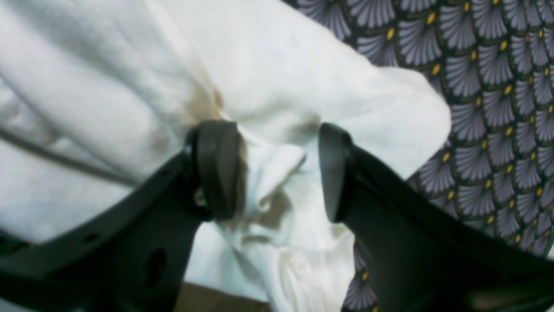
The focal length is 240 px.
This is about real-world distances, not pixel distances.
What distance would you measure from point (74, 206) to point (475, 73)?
0.781 feet

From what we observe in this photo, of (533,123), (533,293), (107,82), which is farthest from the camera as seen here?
(533,123)

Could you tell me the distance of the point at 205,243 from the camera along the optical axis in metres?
0.117

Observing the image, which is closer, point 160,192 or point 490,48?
point 160,192

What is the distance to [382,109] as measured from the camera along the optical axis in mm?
112

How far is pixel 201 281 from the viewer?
122 mm

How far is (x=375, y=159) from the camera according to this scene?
0.278ft

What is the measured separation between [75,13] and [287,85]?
0.286 feet

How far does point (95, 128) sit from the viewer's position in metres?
0.095

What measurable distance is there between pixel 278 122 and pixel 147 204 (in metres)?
0.065

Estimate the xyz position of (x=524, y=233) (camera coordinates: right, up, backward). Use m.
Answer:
(0.201, -0.063, -0.190)

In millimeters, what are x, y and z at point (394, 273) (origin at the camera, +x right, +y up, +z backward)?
(34, -34, -69)

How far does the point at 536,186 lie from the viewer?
0.597ft

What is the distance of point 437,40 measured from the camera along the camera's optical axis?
0.138 m

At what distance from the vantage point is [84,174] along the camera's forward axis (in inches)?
4.44

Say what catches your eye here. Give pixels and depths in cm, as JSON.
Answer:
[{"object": "shirt", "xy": [269, 79], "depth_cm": 11.3}]

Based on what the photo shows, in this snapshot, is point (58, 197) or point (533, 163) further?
point (533, 163)

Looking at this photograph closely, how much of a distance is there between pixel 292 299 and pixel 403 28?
6.30 inches
